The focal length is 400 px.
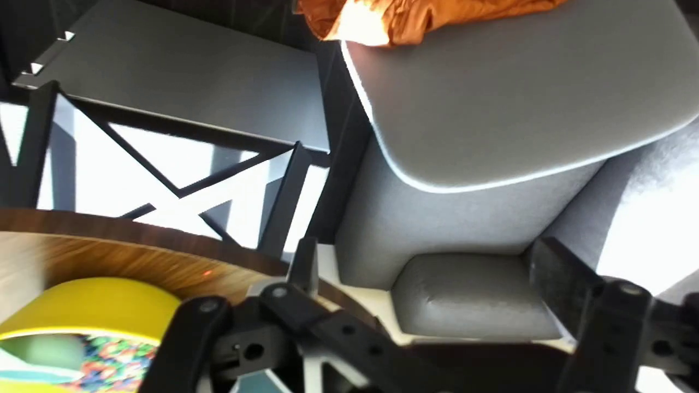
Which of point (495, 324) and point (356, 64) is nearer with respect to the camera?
point (356, 64)

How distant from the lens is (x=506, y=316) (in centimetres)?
133.3

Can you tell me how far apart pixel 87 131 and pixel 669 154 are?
1.263 meters

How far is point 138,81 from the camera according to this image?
2.566ft

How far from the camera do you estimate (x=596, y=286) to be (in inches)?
4.90

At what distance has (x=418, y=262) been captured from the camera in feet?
4.471

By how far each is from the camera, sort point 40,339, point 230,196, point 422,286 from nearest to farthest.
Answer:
point 40,339
point 230,196
point 422,286

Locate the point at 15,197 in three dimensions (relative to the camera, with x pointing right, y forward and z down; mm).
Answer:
(-529, 630, -3)

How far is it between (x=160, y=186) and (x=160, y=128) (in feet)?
0.369

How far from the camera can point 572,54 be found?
62.2cm

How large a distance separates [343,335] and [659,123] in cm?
68.5

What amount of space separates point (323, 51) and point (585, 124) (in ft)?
2.813

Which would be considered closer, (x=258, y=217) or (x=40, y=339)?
(x=40, y=339)

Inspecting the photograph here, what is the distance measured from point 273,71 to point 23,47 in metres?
0.813

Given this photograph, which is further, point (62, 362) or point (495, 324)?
point (495, 324)

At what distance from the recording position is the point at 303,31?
3.965ft

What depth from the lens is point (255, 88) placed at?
0.938m

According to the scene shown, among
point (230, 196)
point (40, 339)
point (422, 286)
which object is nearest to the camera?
point (40, 339)

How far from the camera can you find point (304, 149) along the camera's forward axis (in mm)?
815

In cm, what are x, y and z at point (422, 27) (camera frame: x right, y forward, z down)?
(10.7, 61.7, -26.5)

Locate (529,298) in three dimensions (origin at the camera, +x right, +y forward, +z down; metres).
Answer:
(0.595, 1.348, 0.335)

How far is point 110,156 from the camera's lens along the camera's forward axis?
712 mm

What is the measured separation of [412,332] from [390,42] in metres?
1.018
